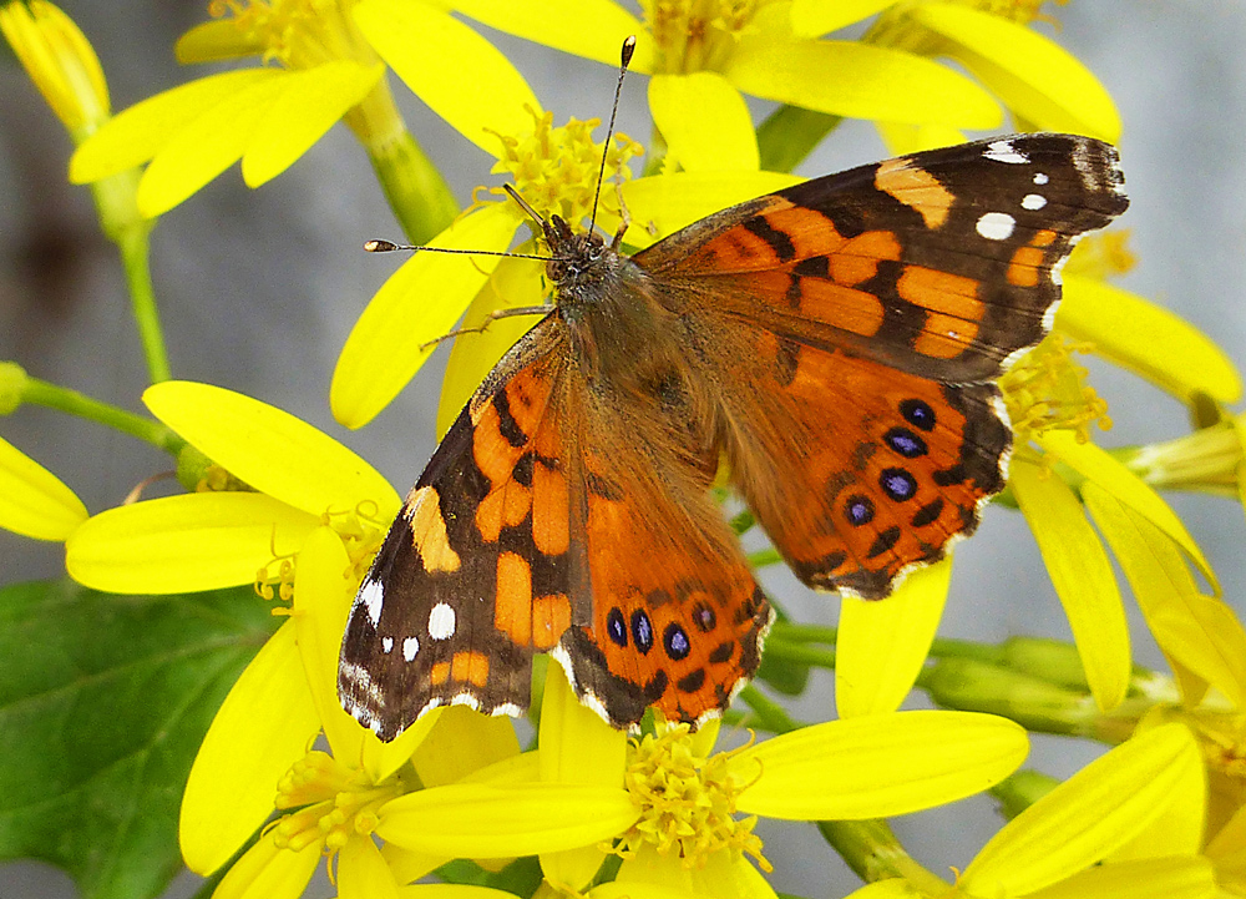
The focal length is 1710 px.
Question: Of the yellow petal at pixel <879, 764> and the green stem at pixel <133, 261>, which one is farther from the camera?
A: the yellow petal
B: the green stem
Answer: B

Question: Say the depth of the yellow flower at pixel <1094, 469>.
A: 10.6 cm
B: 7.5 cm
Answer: A

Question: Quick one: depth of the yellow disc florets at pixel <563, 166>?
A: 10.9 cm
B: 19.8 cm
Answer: A

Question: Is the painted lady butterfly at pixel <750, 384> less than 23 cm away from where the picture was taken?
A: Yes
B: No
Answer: A

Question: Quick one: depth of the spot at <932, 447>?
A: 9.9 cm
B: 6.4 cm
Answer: A

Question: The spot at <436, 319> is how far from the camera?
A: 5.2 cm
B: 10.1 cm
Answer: B

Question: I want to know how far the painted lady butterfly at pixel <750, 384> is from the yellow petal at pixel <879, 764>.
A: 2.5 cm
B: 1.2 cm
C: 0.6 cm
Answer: A

